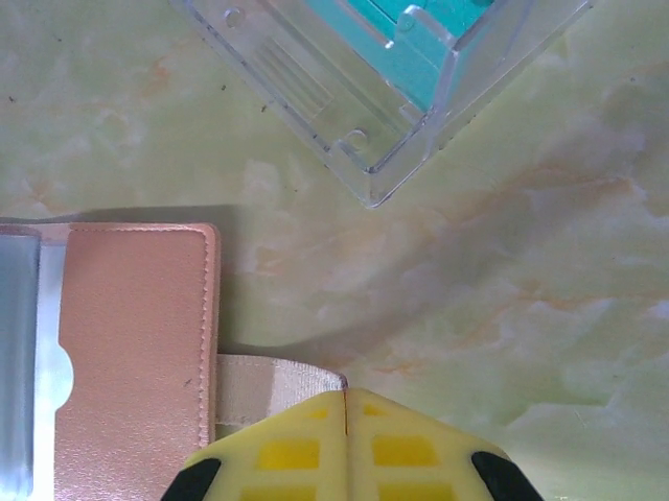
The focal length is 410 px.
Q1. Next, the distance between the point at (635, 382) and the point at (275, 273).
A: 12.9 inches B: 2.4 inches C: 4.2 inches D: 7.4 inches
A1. C

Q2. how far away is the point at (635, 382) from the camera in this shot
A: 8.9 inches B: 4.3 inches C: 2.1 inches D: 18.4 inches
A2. B

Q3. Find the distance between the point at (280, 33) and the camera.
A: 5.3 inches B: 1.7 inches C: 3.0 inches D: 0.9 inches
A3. A

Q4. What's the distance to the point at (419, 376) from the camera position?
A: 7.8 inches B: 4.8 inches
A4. B

